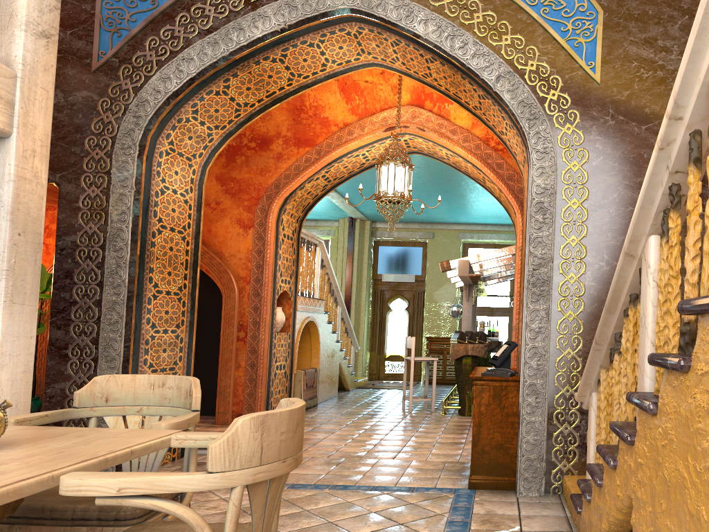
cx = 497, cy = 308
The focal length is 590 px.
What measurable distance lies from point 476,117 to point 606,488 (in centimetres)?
465

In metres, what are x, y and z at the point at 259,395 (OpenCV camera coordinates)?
(-3.39, 1.25, 8.47)

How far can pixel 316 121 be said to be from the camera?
8670 millimetres

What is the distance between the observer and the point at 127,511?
2.49 metres

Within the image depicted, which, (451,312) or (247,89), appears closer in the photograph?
(247,89)

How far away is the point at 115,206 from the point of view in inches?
210

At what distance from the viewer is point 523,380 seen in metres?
5.26

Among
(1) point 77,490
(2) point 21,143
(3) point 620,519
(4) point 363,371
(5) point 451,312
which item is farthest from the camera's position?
(4) point 363,371

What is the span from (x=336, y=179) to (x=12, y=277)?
6489 mm

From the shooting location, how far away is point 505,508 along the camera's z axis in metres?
4.86

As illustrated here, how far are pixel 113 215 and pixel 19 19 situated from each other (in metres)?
2.27

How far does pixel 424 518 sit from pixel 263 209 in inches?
232

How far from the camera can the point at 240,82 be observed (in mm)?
5879

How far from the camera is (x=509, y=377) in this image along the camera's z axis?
5.38m

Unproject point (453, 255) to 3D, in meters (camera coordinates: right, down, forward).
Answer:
(-1.22, -1.48, 16.45)

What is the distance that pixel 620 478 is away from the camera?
2924 millimetres

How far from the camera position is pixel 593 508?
3657mm

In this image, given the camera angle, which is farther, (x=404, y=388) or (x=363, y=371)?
(x=363, y=371)

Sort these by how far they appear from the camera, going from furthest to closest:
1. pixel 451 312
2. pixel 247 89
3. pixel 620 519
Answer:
pixel 451 312 → pixel 247 89 → pixel 620 519

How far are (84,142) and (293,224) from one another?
3.97 metres

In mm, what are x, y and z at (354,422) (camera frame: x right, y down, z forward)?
(-2170, 1758, 9104)

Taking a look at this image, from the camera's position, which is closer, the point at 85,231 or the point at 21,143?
the point at 21,143

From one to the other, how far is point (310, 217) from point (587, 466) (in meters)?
14.0
